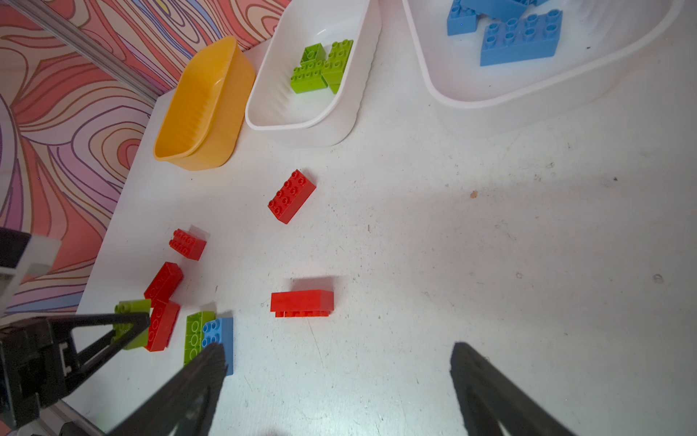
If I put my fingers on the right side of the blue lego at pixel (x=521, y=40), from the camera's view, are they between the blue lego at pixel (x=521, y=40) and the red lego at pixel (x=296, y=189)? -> no
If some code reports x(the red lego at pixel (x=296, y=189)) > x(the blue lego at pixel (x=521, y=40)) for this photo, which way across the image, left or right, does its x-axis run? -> left
